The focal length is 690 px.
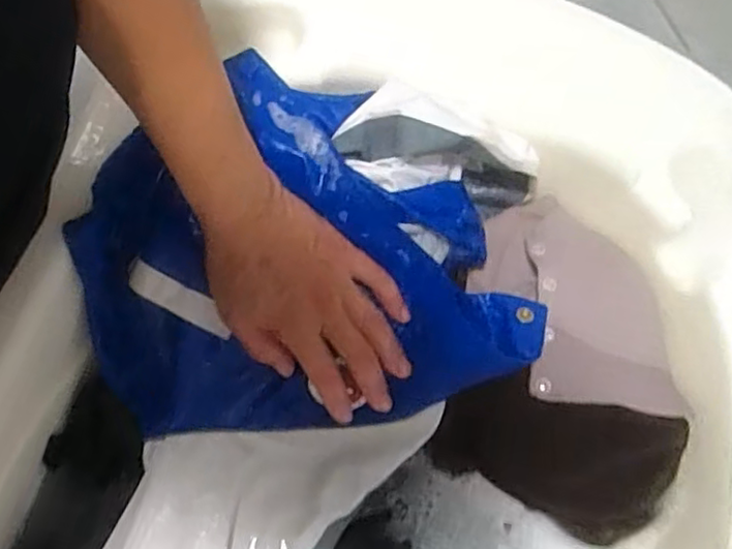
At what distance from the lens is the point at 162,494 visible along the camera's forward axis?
476 mm

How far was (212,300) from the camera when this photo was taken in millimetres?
465

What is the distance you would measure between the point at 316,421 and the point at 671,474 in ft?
0.793

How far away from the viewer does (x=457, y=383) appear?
46.8 cm

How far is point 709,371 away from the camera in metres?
0.481

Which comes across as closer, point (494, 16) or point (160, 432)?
point (160, 432)

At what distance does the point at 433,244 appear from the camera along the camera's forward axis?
1.570 ft

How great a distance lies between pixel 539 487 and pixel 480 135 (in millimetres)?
242

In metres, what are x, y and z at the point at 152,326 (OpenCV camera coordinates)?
(-0.148, 0.036, 0.465)

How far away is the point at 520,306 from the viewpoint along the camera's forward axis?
46.1 cm

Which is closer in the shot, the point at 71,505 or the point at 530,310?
the point at 530,310

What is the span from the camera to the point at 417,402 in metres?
0.483

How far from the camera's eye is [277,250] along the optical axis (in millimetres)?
435

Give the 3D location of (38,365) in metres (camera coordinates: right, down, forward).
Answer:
(-0.225, 0.063, 0.456)

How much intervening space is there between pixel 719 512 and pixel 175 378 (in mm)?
366

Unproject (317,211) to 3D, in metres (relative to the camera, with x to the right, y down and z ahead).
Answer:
(-0.033, -0.043, 0.466)

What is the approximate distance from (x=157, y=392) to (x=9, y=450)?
0.338 ft

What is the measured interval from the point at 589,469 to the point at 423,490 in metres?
0.120

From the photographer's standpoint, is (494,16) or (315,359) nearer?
(315,359)

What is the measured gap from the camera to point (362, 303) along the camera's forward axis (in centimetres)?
45.7

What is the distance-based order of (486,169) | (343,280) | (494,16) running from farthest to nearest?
1. (494,16)
2. (486,169)
3. (343,280)

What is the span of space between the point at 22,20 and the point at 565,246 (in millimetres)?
380

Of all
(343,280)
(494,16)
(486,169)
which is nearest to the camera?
(343,280)
